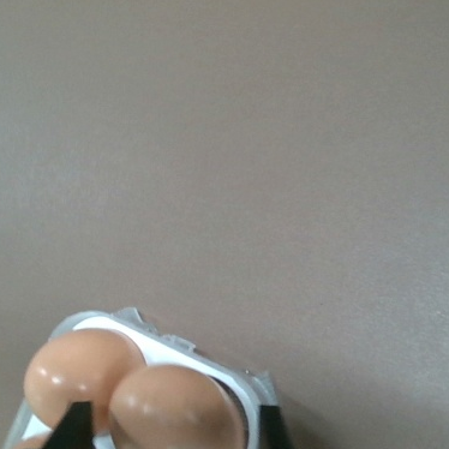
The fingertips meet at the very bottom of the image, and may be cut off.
Looking through the camera, the egg at (177, 423) is about 144 mm away.
By my estimate, the box at (181, 348) is 189 mm from the camera.
Relative to where the jaws point in the wrist view, the box at (181, 348) is 20 mm up.
To aim directly at the egg at (177, 423), the end effector must shift, in its own camera frame, up.
